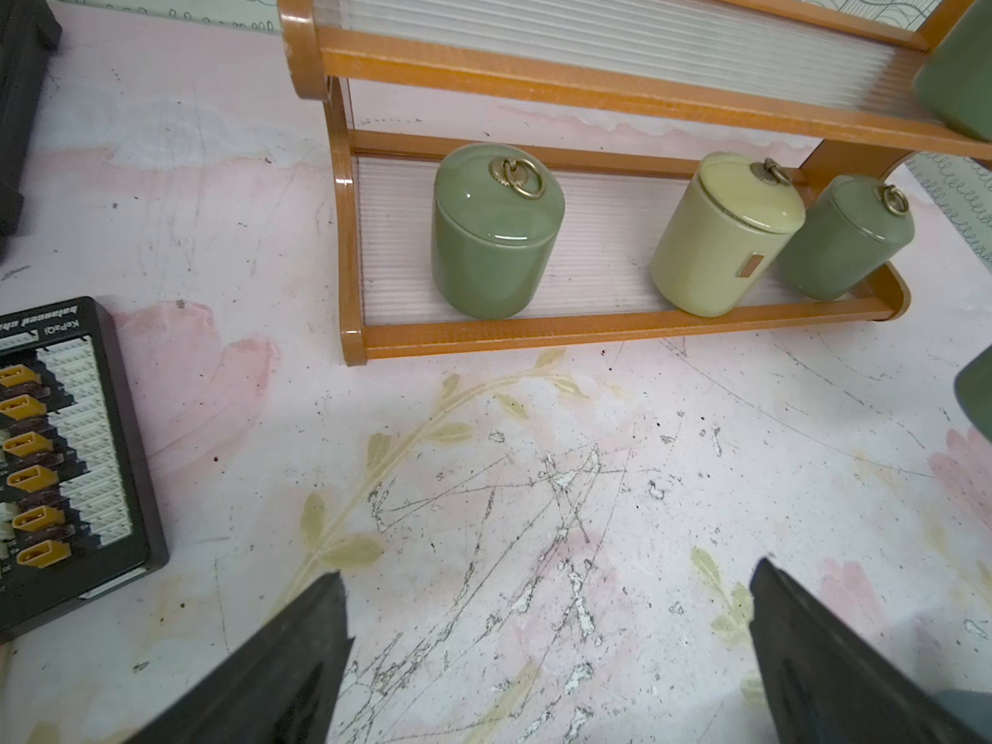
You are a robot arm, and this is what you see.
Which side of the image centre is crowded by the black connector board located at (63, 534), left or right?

Left.

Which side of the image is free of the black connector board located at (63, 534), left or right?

Right.

